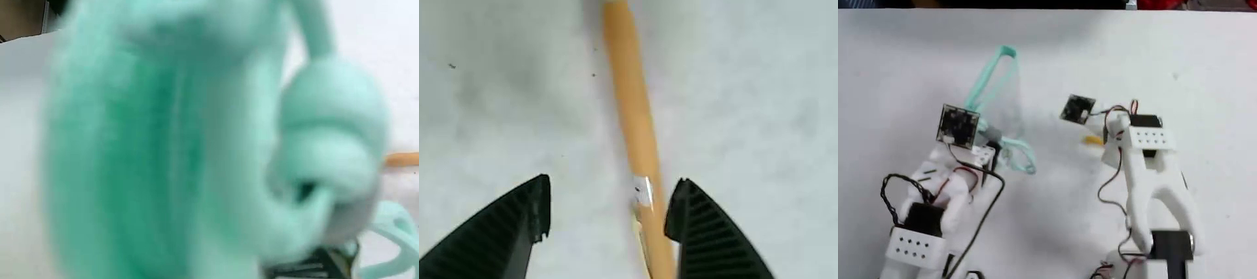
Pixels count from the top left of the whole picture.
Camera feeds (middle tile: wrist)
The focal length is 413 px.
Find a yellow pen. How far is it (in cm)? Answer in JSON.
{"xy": [628, 98], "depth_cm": 16.0}
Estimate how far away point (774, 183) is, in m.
0.195
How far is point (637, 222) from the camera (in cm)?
18.7
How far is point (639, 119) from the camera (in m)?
0.164
